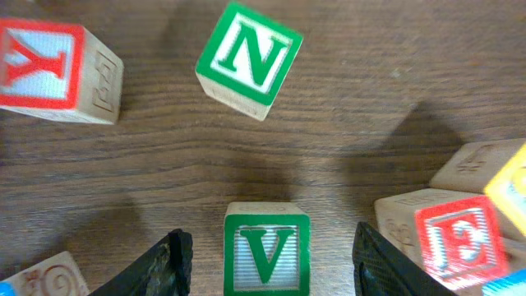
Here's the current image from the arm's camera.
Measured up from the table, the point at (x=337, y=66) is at 0 millimeters.
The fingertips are 28 millimeters off the table.
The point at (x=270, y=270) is 31 millimeters above the table.
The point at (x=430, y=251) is 31 millimeters above the table.
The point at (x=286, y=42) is 31 millimeters above the table.
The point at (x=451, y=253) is 31 millimeters above the table.
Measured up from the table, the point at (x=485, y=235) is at 31 millimeters.
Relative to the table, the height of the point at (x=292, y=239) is 31 millimeters.
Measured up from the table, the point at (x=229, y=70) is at 31 millimeters.
